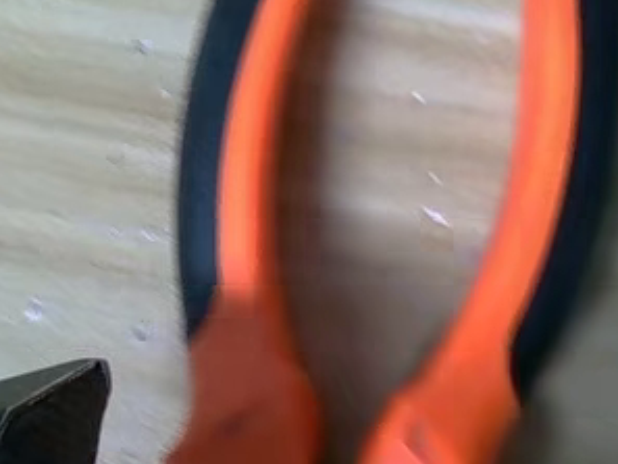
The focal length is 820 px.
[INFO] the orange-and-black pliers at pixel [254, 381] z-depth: 10.6 centimetres
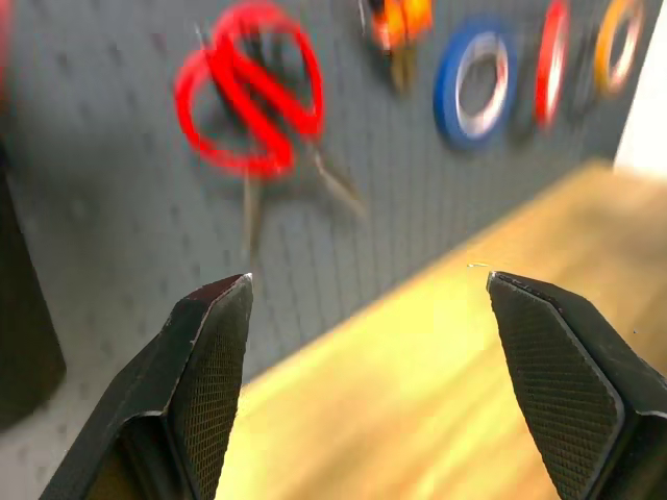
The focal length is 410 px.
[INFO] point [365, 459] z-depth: 31.1 centimetres
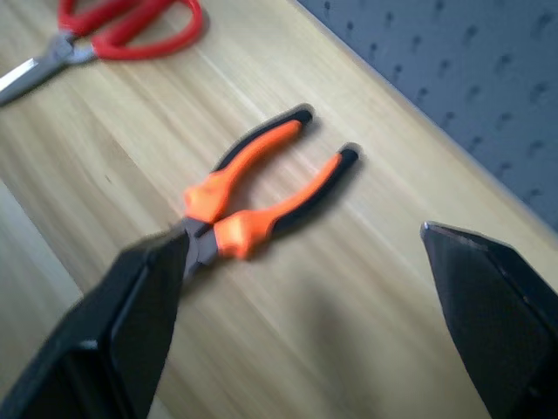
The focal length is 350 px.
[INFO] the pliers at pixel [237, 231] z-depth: 16.5 centimetres
